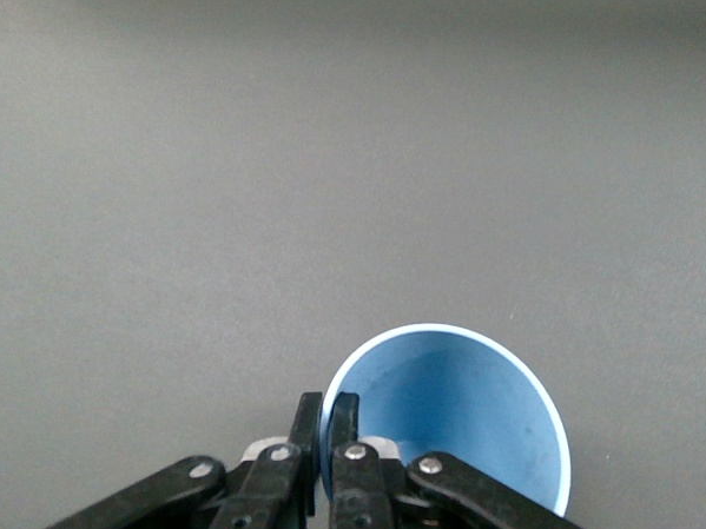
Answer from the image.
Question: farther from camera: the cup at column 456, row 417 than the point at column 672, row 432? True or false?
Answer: false

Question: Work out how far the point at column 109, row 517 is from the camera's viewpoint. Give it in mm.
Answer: Depth: 96 mm.

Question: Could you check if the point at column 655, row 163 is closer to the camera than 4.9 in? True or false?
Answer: false

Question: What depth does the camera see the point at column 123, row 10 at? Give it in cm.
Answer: The point at column 123, row 10 sits about 39.6 cm away.

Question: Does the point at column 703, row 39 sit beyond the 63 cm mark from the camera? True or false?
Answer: false

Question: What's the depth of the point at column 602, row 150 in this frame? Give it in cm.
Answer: Roughly 29.2 cm.

